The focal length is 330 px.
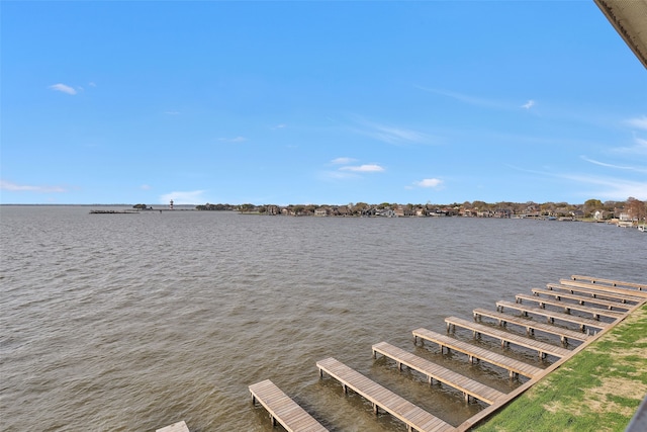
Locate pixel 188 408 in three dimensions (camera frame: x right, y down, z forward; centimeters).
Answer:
(-671, 955, 1658)

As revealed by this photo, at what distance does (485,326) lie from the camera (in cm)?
2488

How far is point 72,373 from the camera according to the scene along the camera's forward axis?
1980 centimetres

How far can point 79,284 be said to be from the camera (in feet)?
123

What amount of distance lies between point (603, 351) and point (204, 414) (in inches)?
776

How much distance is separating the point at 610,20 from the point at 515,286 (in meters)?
37.5

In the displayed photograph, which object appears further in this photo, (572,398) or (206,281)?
(206,281)

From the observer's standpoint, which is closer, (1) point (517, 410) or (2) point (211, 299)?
(1) point (517, 410)

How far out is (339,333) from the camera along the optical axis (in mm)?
24641

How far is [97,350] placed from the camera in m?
22.5

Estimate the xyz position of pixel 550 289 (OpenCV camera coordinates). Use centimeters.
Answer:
(2373, 772, 3488)

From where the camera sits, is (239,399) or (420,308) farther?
(420,308)

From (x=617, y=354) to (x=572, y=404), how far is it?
600cm

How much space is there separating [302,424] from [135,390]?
411 inches

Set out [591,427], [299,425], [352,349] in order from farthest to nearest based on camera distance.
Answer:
1. [352,349]
2. [299,425]
3. [591,427]

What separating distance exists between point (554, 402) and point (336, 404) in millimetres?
9251

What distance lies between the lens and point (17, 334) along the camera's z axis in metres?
24.8

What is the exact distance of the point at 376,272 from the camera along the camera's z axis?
4444cm

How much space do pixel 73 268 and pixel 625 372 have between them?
56.7 meters

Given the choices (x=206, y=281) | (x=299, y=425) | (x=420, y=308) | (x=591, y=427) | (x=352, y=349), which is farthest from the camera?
(x=206, y=281)

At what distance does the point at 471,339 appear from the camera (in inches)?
923

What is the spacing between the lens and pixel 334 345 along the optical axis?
2267cm

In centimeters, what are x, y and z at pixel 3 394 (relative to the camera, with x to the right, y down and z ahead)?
(-1728, 961, 1802)
